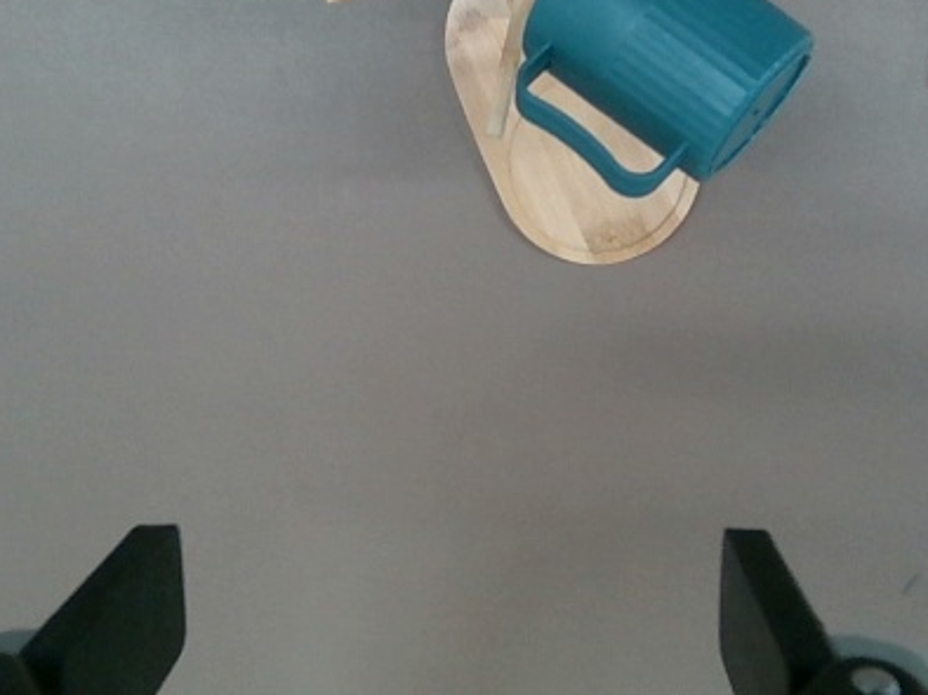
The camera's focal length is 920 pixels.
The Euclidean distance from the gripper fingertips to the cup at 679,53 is 24.8 cm.
